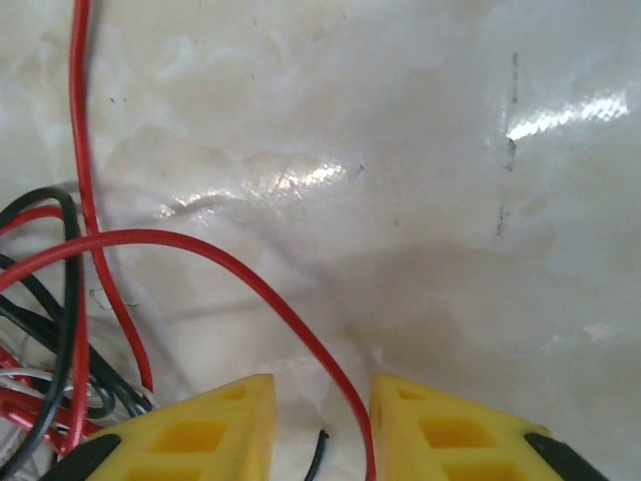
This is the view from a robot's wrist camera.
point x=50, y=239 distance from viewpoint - 4.8in.
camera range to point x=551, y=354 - 3.6in.
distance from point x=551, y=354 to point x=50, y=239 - 5.6in.
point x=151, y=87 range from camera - 3.9in.
